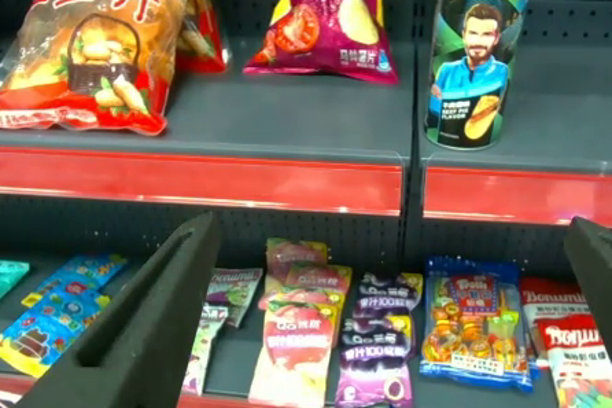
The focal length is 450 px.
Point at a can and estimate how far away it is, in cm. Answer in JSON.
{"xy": [479, 21], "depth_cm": 30.7}
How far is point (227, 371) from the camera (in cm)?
68.9
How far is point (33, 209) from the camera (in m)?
0.81
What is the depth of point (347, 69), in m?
0.47
